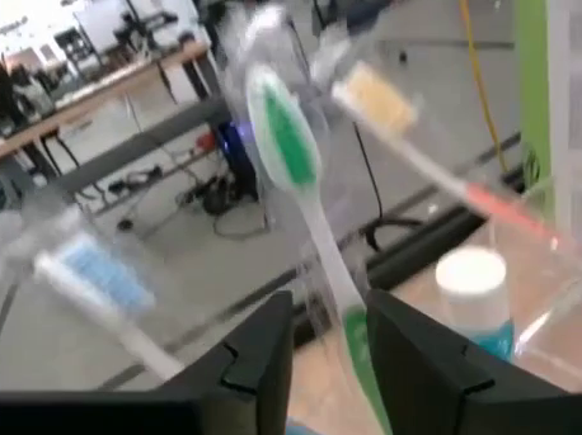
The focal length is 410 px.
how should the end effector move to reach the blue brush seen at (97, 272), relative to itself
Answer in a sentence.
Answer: To land the fingertips on the blue brush seen at (97, 272), translate the gripper 6.3 centimetres left, 0.6 centimetres up and 0.6 centimetres forward.
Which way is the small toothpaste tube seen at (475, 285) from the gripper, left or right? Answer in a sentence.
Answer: Relative to the gripper, the small toothpaste tube seen at (475, 285) is on the right.
